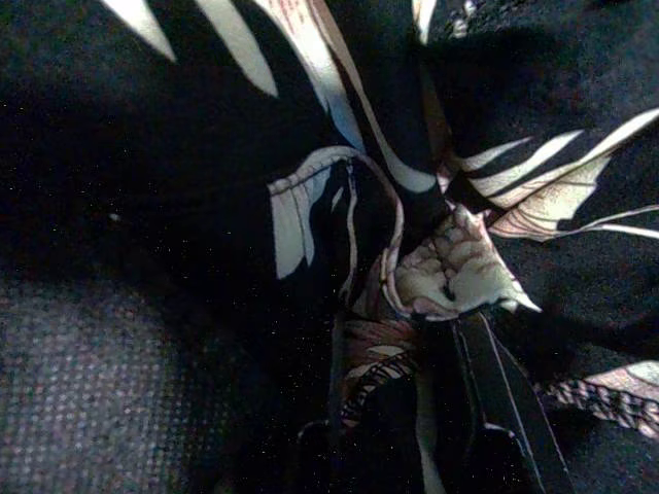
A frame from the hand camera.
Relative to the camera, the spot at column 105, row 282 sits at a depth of 6 centimetres.
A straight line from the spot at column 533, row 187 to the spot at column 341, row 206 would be 4 centimetres long.
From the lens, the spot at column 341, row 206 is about 8 centimetres away.
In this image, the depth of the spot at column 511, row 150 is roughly 8 centimetres.
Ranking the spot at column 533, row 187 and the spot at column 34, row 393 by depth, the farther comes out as the spot at column 533, row 187.
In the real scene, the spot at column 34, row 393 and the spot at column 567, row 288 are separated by 10 centimetres, point to point.
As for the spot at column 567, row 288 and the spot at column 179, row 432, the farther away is the spot at column 567, row 288.
